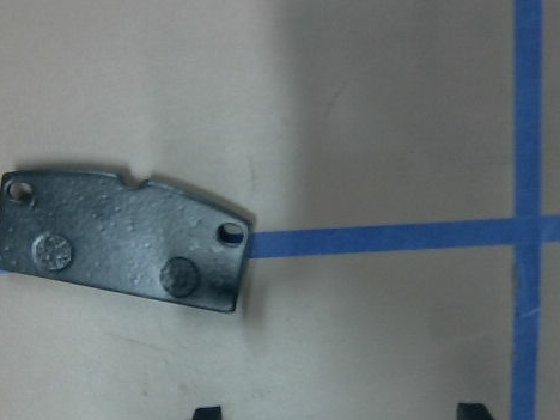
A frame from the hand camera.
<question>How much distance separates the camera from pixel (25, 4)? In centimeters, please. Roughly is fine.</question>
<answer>20</answer>
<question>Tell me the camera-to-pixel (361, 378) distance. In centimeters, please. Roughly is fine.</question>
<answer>21</answer>
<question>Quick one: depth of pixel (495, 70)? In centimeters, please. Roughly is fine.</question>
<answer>20</answer>
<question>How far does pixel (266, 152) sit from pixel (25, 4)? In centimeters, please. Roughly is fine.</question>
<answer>10</answer>
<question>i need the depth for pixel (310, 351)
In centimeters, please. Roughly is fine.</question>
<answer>21</answer>
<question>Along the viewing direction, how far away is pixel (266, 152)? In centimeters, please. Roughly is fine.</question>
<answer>20</answer>
